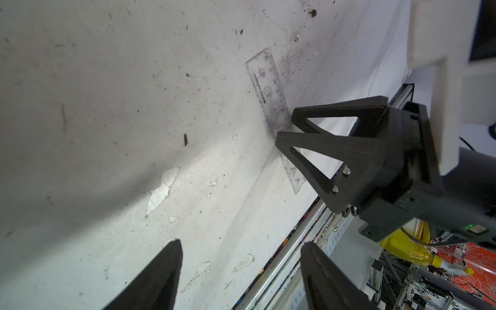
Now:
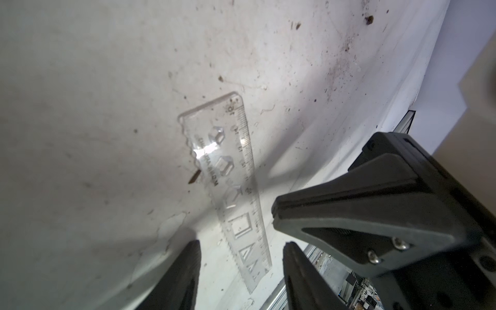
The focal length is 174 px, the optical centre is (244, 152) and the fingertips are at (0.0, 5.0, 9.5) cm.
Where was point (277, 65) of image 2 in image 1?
[230, 61]
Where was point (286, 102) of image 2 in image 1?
[245, 86]
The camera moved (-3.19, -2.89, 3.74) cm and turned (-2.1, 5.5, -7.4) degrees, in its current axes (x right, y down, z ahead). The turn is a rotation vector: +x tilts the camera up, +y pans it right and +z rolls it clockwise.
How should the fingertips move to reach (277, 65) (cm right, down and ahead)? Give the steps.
In image 1: (230, 61)
Lens distortion: small
Corrected for the turn = (230, 61) rotated by (2.1, -5.5, 7.4) degrees = (225, 50)
Disparity in x = 225 - 277 = -52 px
Pixels from centre = 225 - 244 = -19 px
Depth = (focal length * move right - pixels from centre * move ahead) / disparity = (174 * (-3.19) - (-19) * 3.74) / (-52) = (-555.06 - (-71.06)) / (-52) = -484 / (-52) = 9.3 cm
Right of the camera: about 1.8 cm
Down from the camera: about -4.4 cm
Offset = (right, down, depth) - fingertips = (1.8, -4.4, 9.3) - (0.0, 5.0, 9.5) = (1.8, -9.4, -0.2) cm
Between the fingers? no
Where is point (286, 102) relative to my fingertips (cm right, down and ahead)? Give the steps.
In image 1: (245, 86)
Lens distortion: small
Corrected for the turn = (245, 86) rotated by (2.1, -5.5, 7.4) degrees = (237, 78)
Disparity in x = 237 - 286 = -49 px
Pixels from centre = 237 - 244 = -7 px
Depth = (focal length * move right - pixels from centre * move ahead) / disparity = (174 * (-3.19) - (-7) * 3.74) / (-49) = (-555.06 - (-26.18)) / (-49) = -528.88 / (-49) = 10.8 cm
Right of the camera: about 2.7 cm
Down from the camera: about -2.9 cm
Offset = (right, down, depth) - fingertips = (2.7, -2.9, 10.8) - (0.0, 5.0, 9.5) = (2.7, -7.9, 1.3) cm
Between the fingers? no
